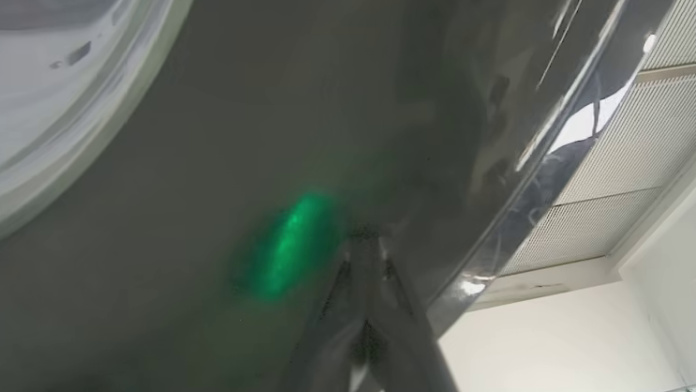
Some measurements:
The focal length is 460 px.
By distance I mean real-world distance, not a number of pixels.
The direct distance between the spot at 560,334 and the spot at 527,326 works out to 0.2 metres.
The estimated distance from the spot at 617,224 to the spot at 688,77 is 1.2 metres.
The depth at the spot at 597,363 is 2.5 metres.
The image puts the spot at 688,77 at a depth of 1.8 metres.
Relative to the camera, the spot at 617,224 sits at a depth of 2.8 metres.
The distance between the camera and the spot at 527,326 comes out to 2.8 metres.
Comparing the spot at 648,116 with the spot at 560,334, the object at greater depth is the spot at 560,334.
